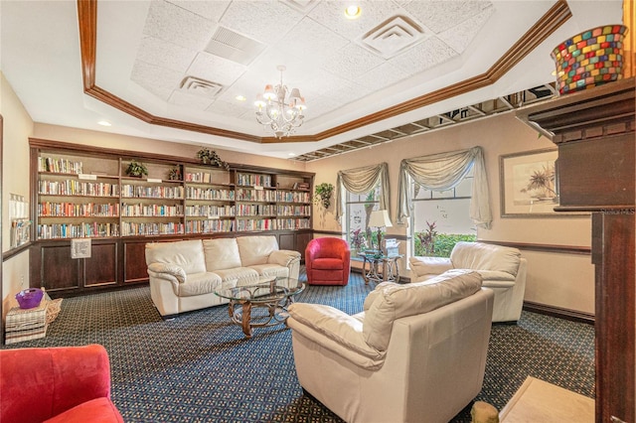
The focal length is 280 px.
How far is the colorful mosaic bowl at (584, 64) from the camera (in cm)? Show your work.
Opposite edges: (550, 54), (626, 33)
Physical size ≈ 20.9 cm
Size in the image = √((626 - 550)² + (54 - 33)²) = 79 px
Depth = focal length · physical size / size in the image = 280 · 20.9 / 79 = 74.1 cm
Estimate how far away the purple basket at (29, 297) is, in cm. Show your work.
Opposite edges: (15, 298), (42, 298)
Physical size ≈ 29.5 cm
Size in the image = 42 - 15 = 27 px
Depth = focal length · physical size / size in the image = 280 · 29.5 / 27 = 305.9 cm
